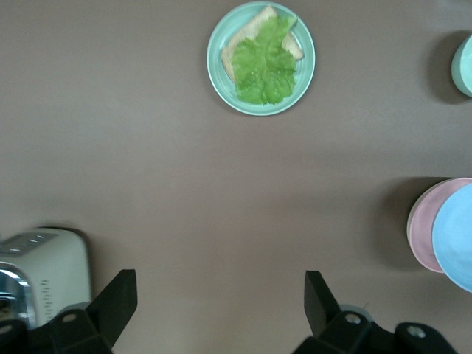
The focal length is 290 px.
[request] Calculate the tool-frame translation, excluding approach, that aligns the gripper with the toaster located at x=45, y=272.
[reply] left 30.6 centimeters, down 11.5 centimeters
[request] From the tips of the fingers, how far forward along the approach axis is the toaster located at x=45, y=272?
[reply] ~29.0 centimeters
